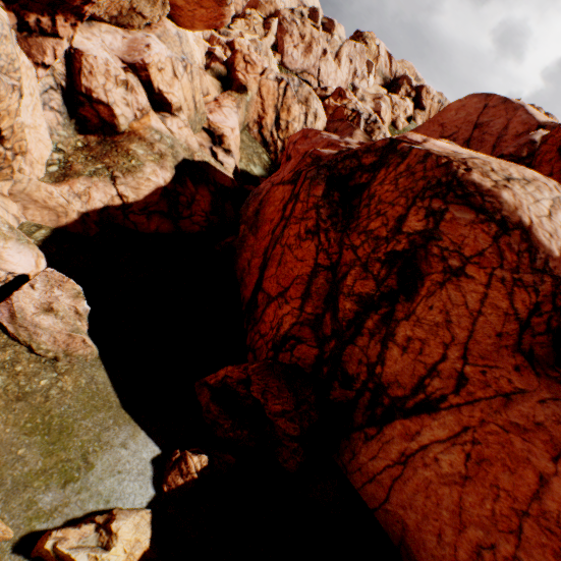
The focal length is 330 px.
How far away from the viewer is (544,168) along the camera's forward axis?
18.3 meters

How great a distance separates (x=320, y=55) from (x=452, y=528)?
54647 millimetres

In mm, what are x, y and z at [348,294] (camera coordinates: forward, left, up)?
(12020, -2583, -541)

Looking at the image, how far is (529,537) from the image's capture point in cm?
863

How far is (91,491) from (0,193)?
12.3m

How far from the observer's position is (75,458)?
9358 mm

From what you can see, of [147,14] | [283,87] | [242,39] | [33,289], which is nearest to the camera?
[33,289]

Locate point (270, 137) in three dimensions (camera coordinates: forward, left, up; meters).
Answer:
(34.22, 0.92, 14.76)

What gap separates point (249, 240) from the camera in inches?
754

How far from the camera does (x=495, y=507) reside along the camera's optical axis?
9.31m

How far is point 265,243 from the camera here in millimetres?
17006

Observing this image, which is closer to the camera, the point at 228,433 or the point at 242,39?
the point at 228,433

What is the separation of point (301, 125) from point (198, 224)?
21.3m

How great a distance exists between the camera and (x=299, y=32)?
44.8m

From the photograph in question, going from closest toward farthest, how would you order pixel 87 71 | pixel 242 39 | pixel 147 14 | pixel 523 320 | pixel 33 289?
pixel 523 320, pixel 33 289, pixel 87 71, pixel 147 14, pixel 242 39

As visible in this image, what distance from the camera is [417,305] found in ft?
36.8

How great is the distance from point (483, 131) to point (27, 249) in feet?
127

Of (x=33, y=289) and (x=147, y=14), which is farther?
(x=147, y=14)

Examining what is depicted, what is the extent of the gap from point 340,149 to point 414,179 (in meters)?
6.84

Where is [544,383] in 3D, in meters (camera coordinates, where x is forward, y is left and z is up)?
(9.94, -8.45, -3.29)

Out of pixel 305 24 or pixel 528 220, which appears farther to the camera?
pixel 305 24

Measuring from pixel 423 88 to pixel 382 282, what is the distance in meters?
68.1

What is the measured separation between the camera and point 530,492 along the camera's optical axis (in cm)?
892
